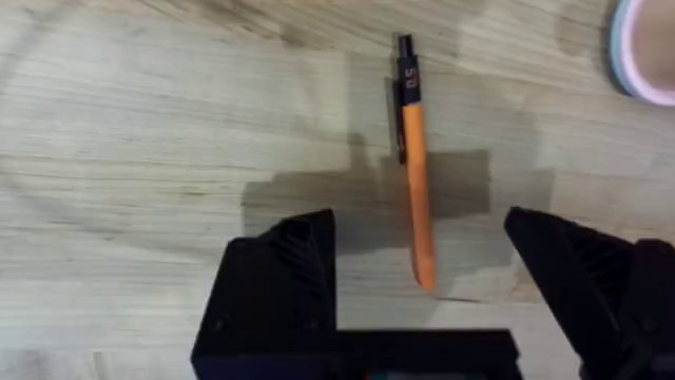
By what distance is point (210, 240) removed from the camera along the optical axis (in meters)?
0.208

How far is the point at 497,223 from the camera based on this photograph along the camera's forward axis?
0.233 m

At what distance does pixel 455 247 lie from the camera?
0.234m

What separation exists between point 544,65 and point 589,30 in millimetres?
29

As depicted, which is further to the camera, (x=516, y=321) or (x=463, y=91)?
(x=516, y=321)

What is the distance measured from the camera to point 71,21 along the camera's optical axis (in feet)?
0.552

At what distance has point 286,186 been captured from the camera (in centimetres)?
20.6

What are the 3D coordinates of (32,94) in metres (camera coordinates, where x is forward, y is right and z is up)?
(0.174, -0.137, 0.045)

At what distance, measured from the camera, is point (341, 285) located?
22.9cm

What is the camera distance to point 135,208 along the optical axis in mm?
197

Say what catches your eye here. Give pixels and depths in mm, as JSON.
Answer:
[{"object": "orange pen", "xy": [416, 181], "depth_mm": 209}]

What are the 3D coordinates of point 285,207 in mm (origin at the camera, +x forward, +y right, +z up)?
(209, -27, -7)

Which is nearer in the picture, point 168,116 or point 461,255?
point 168,116

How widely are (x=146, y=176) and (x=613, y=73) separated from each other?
0.258 meters

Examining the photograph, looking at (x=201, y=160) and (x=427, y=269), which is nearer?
(x=201, y=160)

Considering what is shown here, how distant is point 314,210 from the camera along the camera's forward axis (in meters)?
0.213

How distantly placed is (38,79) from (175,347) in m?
0.156

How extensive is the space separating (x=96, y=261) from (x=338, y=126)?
14.5 cm
